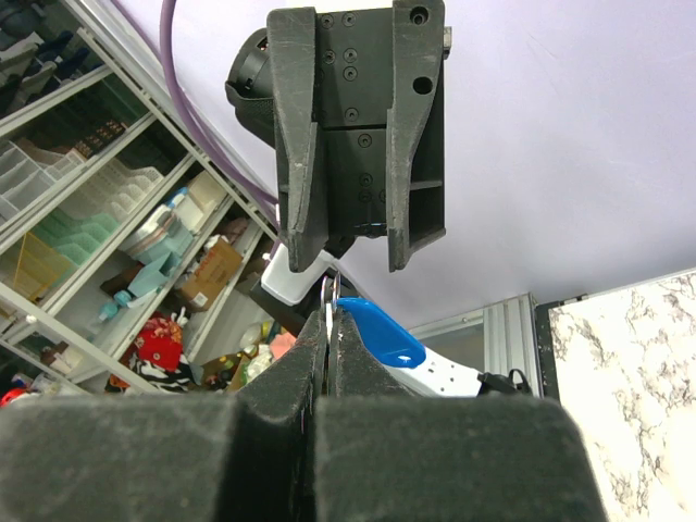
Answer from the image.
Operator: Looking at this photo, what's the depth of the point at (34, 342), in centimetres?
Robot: Depth: 193.0cm.
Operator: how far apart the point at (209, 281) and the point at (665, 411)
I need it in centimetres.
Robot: They're about 220.8cm apart.
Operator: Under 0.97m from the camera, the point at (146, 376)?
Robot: No
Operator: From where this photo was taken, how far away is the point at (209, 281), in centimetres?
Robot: Close to 239.4cm.
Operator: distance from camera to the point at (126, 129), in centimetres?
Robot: I'd estimate 231.4cm.
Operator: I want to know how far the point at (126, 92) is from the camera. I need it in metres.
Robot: Depth: 2.442m.
